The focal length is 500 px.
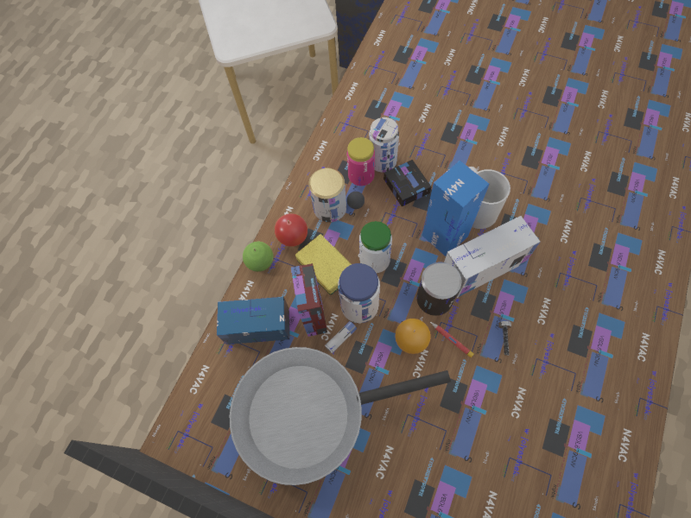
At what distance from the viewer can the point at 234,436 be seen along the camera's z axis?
89.9 centimetres

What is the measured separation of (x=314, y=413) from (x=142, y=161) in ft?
5.196

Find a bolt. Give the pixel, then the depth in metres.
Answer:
(504, 328), 0.987 metres

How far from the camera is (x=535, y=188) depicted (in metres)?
1.130

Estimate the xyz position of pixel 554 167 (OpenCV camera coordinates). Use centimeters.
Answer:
(47.7, -21.1, 115.1)

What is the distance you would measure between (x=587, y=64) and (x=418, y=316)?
2.640 feet

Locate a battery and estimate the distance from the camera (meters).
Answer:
(340,337), 0.988 meters

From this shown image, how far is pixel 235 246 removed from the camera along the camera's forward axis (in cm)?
194.2

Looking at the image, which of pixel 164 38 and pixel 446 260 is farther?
pixel 164 38

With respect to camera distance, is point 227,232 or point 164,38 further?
point 164,38

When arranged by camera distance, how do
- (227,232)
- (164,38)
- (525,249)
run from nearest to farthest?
(525,249) → (227,232) → (164,38)

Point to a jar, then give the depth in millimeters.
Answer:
(358, 293), 895 millimeters

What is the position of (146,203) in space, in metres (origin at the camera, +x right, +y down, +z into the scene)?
(-0.807, -0.226, 2.037)

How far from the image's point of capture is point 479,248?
0.963 m

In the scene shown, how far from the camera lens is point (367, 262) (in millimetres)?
1013

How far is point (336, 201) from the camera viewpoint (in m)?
1.039

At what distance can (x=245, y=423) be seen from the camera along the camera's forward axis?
93.6cm

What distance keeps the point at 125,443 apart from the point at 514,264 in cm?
138.3

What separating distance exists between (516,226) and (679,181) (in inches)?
17.70

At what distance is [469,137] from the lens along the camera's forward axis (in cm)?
119.3

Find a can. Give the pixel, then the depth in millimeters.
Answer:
(438, 288), 926 millimeters
